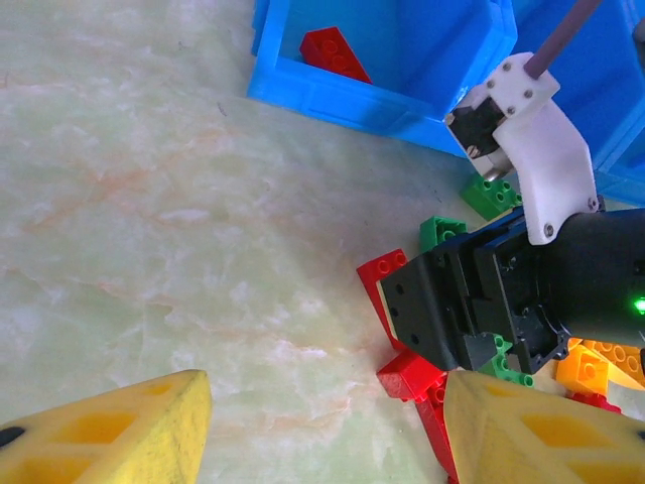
**If the two objects switched spots, which would shift left in the camera's view, the red lego at pixel (326, 49) or the square green lego at pixel (437, 229)?
Options: the red lego | the square green lego**
the square green lego

**If you kept only the pixel columns with index below width / 2, would the square green lego at pixel (437, 229) still be visible?
Options: no | yes**
no

**Reading the photo as a north-up map, which of the square green lego at pixel (437, 229) or the red lego at pixel (326, 49) would you reach first when walking in from its southern edge?
Options: the red lego | the square green lego**
the square green lego

